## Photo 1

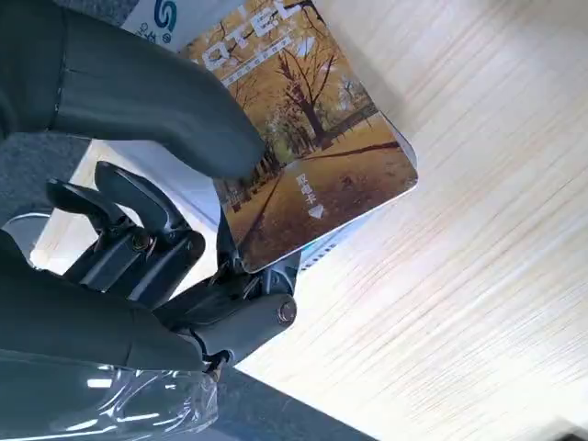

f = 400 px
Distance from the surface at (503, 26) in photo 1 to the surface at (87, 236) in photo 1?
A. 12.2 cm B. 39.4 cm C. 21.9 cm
C. 21.9 cm
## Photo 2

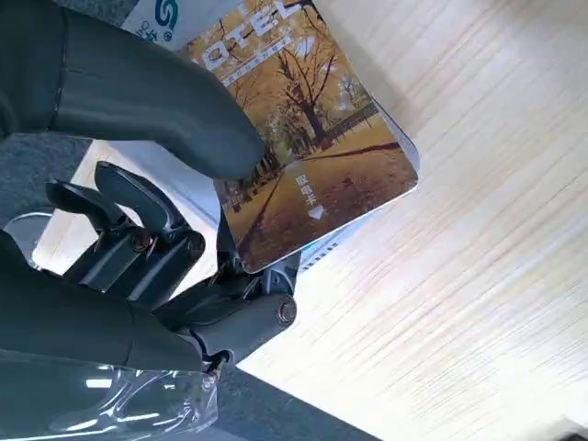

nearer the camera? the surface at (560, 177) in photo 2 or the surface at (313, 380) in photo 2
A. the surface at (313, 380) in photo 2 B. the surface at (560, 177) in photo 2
B. the surface at (560, 177) in photo 2
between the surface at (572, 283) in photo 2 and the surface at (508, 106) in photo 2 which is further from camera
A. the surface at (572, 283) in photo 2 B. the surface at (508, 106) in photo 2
A. the surface at (572, 283) in photo 2
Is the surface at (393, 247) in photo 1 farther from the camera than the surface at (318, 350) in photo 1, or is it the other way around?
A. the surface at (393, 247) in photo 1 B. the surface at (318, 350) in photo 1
B. the surface at (318, 350) in photo 1
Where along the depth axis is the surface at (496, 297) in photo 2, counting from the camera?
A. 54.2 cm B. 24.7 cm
B. 24.7 cm
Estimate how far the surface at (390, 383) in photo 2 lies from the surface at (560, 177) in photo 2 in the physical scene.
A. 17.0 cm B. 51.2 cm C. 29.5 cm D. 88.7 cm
A. 17.0 cm
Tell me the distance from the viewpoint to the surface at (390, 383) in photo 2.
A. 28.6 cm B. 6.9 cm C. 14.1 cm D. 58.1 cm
A. 28.6 cm
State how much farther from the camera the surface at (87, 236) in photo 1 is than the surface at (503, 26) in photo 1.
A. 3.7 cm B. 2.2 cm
A. 3.7 cm
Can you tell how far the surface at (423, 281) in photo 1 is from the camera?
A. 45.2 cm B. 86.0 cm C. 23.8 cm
C. 23.8 cm
